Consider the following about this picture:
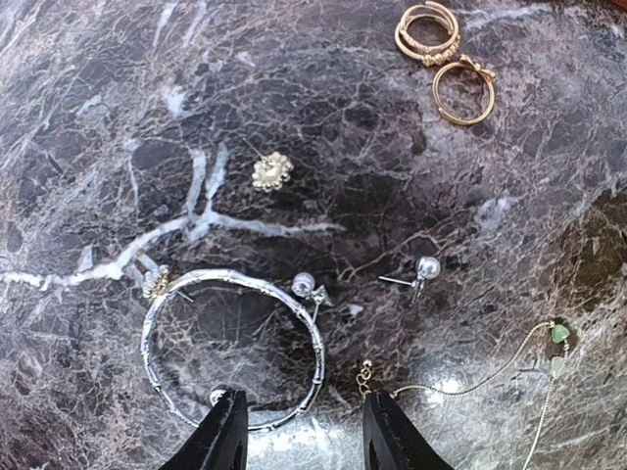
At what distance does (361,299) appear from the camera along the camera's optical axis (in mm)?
104

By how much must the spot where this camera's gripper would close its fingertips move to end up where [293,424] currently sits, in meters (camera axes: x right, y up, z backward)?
(-0.004, -0.016, -0.014)

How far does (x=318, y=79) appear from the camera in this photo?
0.347 ft

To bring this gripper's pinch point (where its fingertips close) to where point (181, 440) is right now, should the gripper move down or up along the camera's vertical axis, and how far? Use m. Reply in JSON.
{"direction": "down", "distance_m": 0.033}

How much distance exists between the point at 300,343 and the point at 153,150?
0.288 feet

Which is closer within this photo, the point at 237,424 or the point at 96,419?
the point at 237,424

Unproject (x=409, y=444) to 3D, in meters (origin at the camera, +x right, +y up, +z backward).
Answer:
(0.024, -0.047, -0.064)

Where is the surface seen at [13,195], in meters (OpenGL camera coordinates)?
(-0.152, 0.021, -0.129)

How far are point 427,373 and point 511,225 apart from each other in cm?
5.7

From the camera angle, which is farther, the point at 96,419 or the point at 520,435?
the point at 96,419

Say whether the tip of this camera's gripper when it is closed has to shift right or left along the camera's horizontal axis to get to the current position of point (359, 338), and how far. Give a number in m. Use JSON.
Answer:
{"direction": "right", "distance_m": 0.017}

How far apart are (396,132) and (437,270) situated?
1.79 inches

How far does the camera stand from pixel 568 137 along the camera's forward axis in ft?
0.303

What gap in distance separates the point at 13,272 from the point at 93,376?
0.073 m

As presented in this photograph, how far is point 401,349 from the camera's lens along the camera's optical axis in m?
0.102

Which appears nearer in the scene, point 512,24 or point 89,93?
point 512,24

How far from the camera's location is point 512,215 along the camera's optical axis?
0.317 ft

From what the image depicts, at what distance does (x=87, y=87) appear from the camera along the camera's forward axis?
121 millimetres

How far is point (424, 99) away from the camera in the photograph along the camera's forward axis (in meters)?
0.101

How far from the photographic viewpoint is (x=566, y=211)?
9.3 centimetres

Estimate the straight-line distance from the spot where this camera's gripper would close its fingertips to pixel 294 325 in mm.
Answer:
27

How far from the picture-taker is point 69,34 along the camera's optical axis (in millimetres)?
124

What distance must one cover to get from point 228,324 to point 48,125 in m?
0.130

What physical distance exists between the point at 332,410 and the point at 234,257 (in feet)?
0.207

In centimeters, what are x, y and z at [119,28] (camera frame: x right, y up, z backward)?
(-8.6, 9.5, -11.9)
